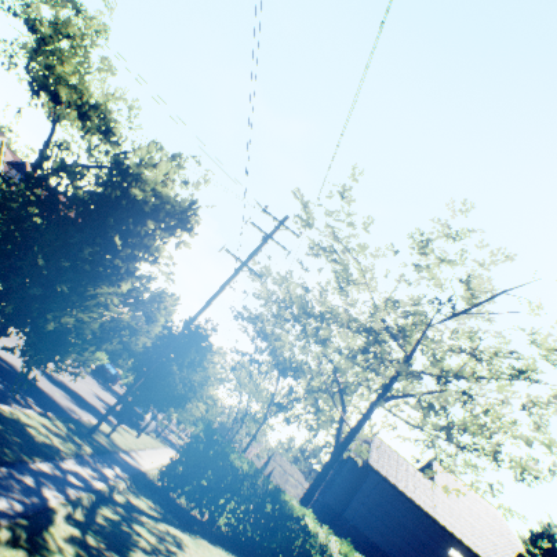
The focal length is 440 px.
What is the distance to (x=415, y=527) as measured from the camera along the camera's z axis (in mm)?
26683

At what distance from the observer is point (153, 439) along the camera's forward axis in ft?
100

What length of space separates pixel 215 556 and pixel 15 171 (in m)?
49.9

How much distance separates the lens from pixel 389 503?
2696 cm

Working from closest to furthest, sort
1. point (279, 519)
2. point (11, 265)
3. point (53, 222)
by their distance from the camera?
point (11, 265) → point (53, 222) → point (279, 519)

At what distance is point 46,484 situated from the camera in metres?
8.49

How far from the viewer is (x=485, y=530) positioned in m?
29.2

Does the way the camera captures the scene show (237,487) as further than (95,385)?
No

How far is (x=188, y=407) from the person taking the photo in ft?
85.4

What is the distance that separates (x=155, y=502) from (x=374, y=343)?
11.5 meters

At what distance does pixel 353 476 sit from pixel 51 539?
24.0m

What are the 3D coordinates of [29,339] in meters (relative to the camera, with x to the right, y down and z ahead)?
(-4.61, 1.14, 7.78)

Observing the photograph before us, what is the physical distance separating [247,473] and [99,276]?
1263 cm

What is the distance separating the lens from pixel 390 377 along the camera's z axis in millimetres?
18696

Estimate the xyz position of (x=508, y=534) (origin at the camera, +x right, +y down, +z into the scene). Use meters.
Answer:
(15.69, 17.71, 30.46)

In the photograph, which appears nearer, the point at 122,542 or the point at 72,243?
the point at 72,243

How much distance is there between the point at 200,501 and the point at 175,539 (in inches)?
199

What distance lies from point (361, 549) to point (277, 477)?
32944 mm

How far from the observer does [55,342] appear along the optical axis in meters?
8.22

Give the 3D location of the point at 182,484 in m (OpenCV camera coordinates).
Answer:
(-3.90, 8.33, 17.03)

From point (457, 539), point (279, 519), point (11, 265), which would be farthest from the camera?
point (457, 539)

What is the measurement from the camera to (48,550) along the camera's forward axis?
655 centimetres
